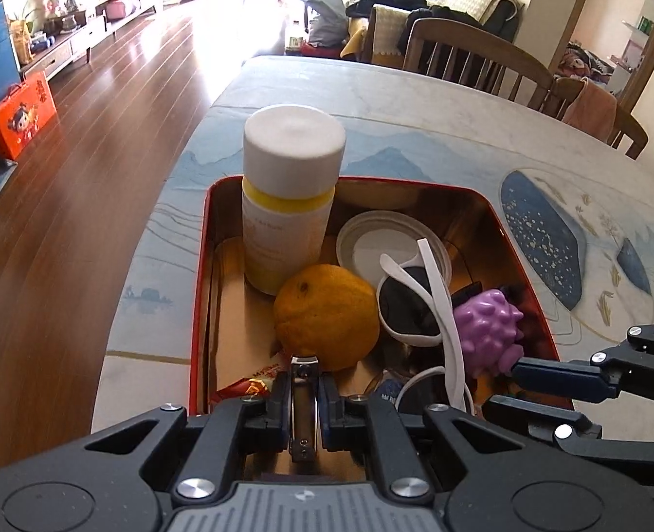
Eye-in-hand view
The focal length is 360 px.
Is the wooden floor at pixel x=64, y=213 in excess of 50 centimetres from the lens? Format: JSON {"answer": true}
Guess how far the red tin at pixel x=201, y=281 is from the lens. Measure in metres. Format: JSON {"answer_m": 0.16}
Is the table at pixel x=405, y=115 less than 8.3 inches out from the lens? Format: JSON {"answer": false}
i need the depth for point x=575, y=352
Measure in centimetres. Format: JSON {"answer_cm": 24}
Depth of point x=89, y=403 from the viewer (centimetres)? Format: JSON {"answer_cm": 79}
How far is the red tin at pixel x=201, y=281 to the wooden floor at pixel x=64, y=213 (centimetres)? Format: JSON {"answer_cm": 144}
